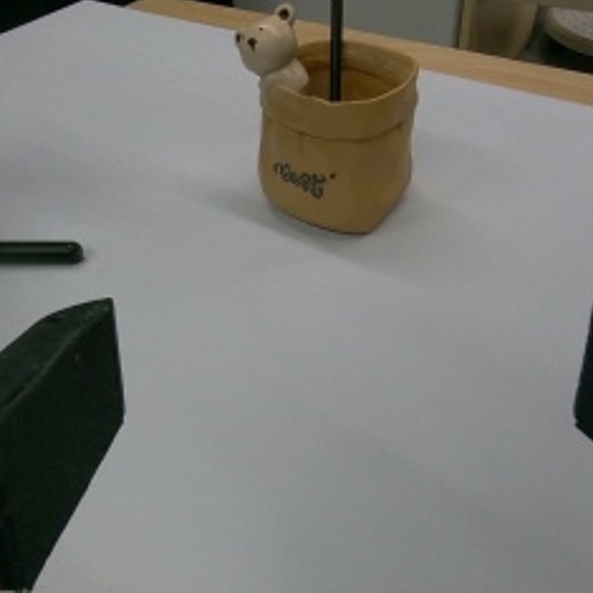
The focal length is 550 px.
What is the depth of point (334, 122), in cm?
24.8
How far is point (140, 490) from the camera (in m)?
0.202
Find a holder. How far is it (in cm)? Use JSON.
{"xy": [339, 145], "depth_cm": 25.6}
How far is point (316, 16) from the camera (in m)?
1.550
